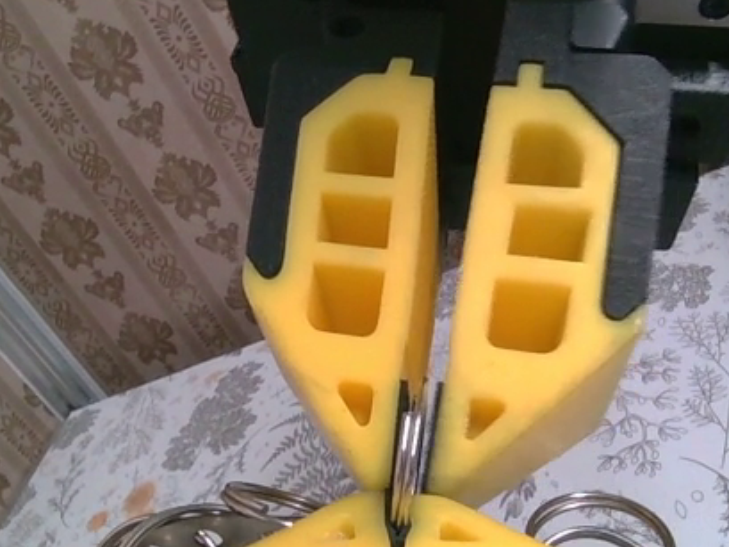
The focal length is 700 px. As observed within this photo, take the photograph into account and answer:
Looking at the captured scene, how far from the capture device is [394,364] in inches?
3.77

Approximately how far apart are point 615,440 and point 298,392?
1.114ft

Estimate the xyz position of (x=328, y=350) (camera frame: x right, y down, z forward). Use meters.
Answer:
(-0.005, 0.011, 0.098)

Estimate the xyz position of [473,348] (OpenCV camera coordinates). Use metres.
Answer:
(0.015, 0.010, 0.095)

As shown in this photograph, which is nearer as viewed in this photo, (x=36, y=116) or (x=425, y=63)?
(x=425, y=63)

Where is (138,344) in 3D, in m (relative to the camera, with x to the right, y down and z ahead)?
(-0.254, 0.080, 0.786)

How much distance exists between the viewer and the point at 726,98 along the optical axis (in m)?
0.125

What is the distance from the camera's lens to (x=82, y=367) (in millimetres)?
803

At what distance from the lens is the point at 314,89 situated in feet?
0.363

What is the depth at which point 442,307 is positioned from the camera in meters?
0.597

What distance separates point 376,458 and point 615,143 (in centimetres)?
5.6

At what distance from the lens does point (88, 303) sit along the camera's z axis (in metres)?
0.761

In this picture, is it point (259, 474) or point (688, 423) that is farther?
point (259, 474)

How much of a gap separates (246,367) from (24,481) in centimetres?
25.6

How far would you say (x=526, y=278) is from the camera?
0.096 meters

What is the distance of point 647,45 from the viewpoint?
0.129 metres

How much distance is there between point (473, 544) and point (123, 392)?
0.723m

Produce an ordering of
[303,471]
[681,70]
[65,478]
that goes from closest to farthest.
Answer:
[681,70]
[303,471]
[65,478]

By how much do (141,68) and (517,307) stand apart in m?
0.600

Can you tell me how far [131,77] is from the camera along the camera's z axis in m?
0.630

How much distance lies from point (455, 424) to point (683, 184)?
0.083 meters

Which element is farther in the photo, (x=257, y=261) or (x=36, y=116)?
(x=36, y=116)

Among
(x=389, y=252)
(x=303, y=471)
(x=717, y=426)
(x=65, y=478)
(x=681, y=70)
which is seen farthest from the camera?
(x=65, y=478)
